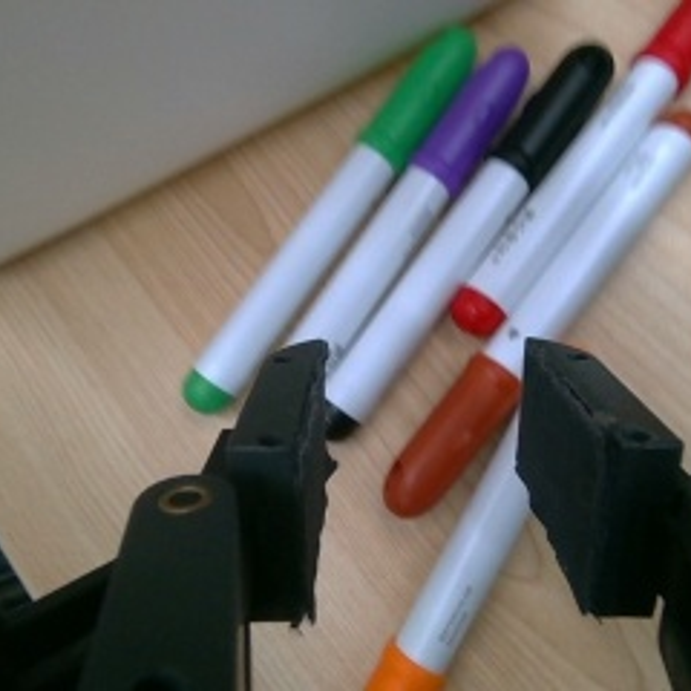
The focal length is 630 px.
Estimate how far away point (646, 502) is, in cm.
7.1
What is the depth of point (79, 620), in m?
0.063
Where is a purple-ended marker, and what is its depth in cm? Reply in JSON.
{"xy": [450, 154], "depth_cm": 17.3}
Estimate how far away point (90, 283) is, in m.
0.197
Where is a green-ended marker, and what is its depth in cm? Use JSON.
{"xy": [433, 79], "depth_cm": 17.7}
